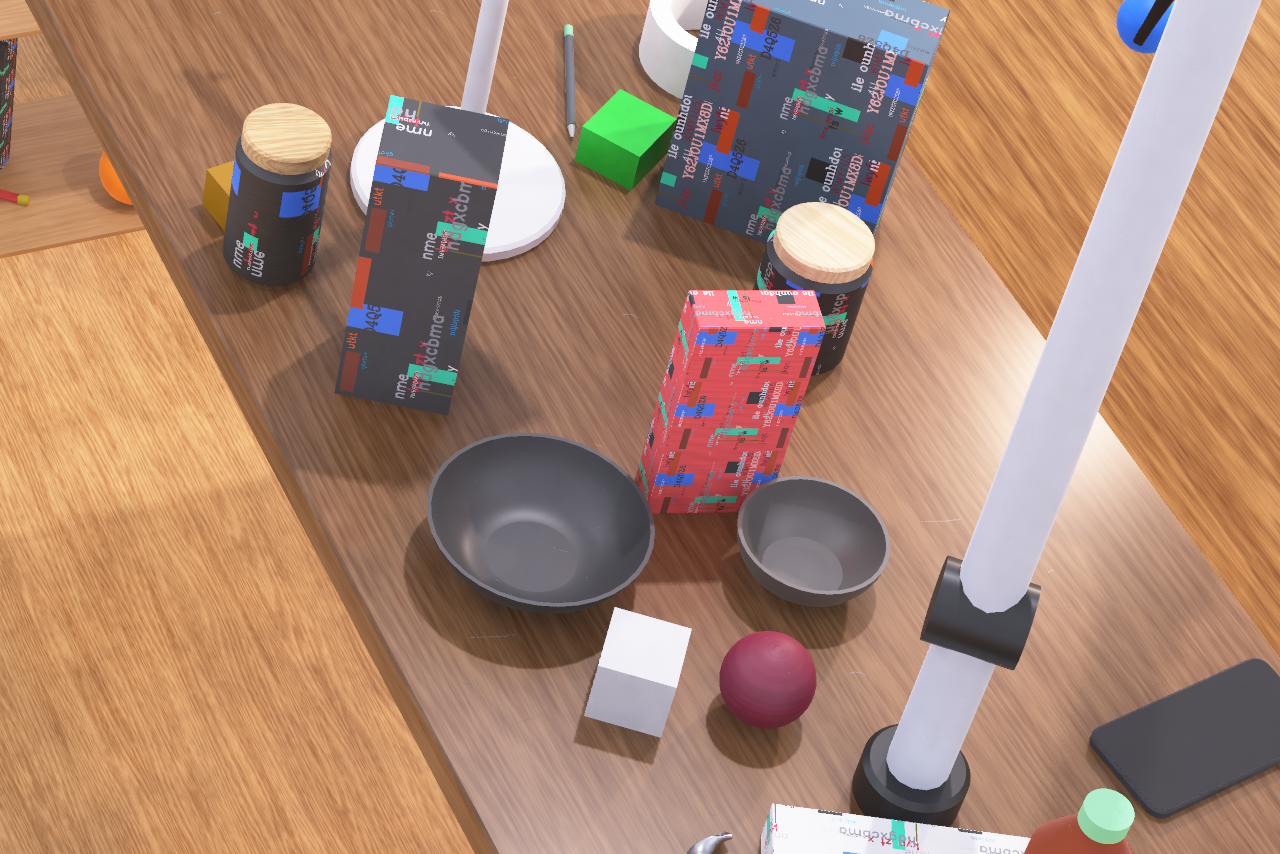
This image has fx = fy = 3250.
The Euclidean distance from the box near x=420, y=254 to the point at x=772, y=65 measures 0.3 m.
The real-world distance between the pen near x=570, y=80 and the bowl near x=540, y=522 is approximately 0.5 m.
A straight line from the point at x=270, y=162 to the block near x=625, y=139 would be 0.3 m long.
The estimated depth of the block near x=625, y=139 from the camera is 2.4 m.
